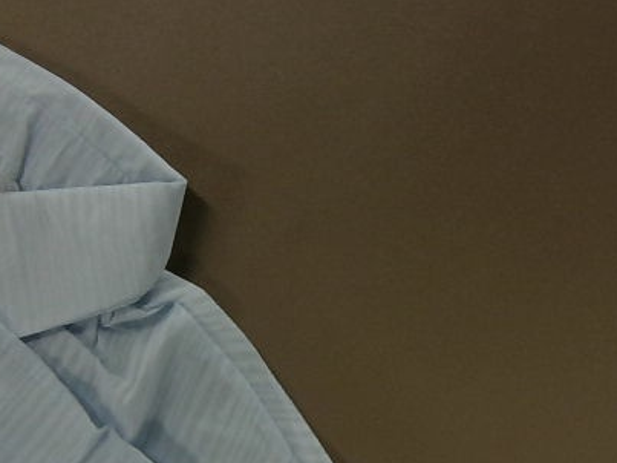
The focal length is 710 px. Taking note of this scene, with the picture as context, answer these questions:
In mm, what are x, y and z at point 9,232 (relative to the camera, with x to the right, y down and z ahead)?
(-117, 0, 280)

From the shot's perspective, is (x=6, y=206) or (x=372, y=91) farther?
(x=6, y=206)

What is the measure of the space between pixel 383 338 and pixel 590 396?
0.08m

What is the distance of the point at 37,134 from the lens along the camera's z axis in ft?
0.91

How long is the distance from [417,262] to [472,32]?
83 mm

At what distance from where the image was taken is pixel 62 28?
10.84 inches

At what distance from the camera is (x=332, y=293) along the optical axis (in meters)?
0.26

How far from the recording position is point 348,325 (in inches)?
10.30

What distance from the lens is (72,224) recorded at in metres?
0.28

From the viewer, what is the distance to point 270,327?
26.6cm

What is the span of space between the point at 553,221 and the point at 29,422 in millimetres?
213

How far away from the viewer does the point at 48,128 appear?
0.908 ft

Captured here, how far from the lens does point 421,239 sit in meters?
0.26

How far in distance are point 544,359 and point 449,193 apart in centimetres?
6.9

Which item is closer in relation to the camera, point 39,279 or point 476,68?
point 476,68

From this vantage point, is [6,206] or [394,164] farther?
[6,206]

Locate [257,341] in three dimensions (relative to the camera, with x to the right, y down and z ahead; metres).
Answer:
(-0.019, 0.042, 0.266)

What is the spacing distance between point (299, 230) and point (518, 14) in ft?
0.35

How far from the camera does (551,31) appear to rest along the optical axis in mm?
249

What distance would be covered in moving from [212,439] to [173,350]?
0.04 m

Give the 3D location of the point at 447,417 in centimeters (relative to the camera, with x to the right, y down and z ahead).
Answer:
(5.1, 6.9, 25.6)
